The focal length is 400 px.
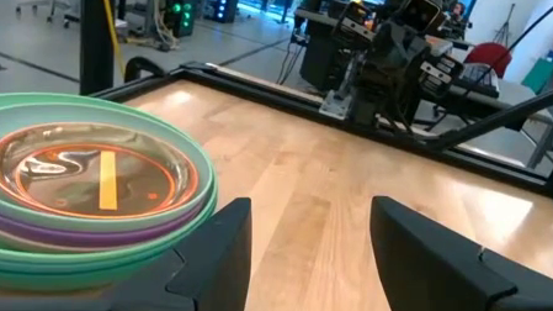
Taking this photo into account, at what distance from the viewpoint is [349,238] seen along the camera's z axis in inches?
16.96

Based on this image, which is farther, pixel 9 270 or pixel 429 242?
pixel 9 270

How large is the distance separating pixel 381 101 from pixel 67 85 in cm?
261.5

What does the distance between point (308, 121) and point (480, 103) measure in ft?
1.888

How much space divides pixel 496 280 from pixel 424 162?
26.53 inches

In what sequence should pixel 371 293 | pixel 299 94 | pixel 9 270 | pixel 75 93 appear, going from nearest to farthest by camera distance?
pixel 9 270
pixel 371 293
pixel 299 94
pixel 75 93

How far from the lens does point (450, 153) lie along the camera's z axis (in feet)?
2.374

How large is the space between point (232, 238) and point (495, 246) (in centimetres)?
50.9

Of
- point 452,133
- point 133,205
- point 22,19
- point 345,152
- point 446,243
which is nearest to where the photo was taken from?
point 446,243

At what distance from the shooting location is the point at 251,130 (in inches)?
25.47

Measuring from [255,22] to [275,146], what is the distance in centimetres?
533.5

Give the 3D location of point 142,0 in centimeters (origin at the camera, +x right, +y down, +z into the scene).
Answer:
(-150.7, -173.6, 442.1)

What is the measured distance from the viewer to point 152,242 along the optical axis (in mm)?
281

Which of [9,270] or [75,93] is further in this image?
[75,93]

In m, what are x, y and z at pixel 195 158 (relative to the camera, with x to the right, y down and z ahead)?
(-0.078, 0.003, 0.383)

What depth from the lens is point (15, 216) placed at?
0.242 m

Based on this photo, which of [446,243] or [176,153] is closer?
[446,243]

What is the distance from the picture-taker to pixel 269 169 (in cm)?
53.5

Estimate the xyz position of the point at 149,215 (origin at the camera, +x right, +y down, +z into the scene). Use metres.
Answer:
(-0.089, 0.042, 0.278)

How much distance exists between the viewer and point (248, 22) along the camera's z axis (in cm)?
564.6

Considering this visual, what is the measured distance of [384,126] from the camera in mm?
759

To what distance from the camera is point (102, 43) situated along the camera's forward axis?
5.406ft

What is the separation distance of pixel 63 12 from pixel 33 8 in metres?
0.341
